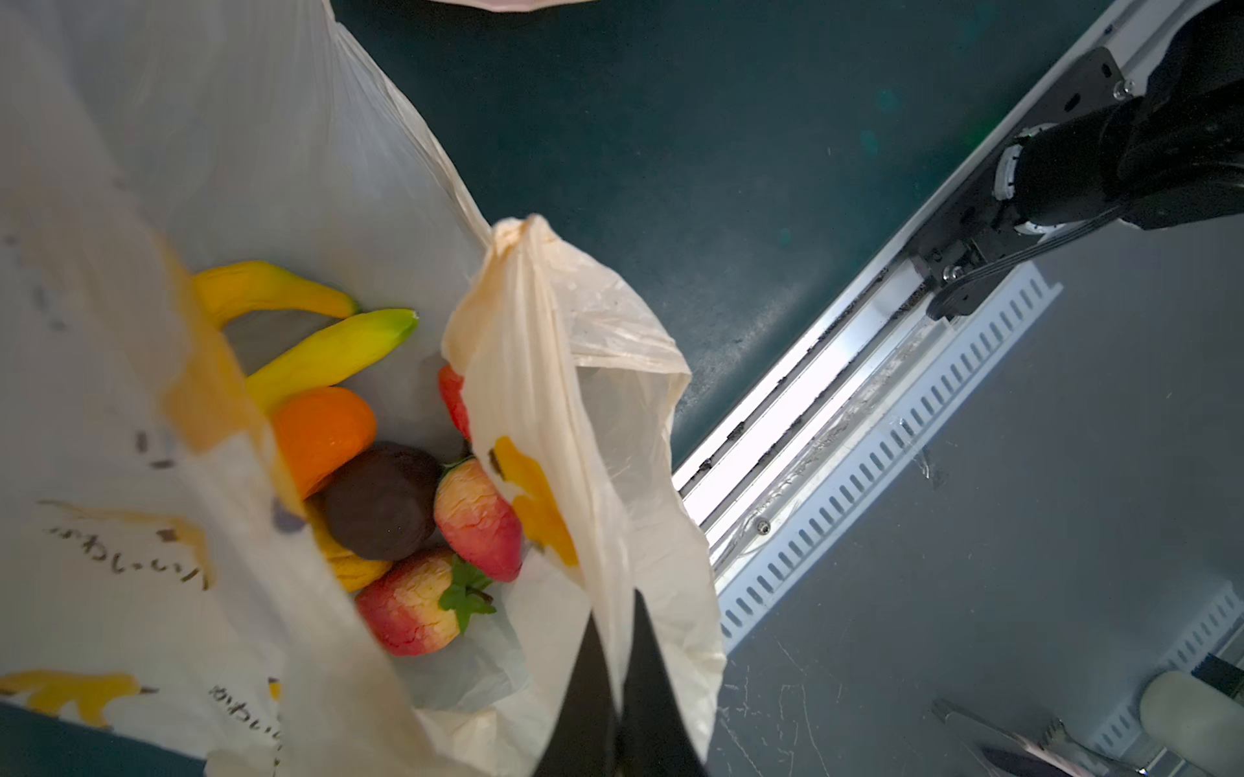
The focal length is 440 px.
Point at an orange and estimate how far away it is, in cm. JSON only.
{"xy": [326, 422], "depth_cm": 22.7}
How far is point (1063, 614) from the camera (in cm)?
37.2
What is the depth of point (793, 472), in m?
0.32
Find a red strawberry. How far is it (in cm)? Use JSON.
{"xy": [477, 519], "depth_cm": 22.4}
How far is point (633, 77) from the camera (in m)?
0.27
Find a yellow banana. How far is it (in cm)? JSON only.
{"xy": [343, 349], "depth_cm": 23.6}
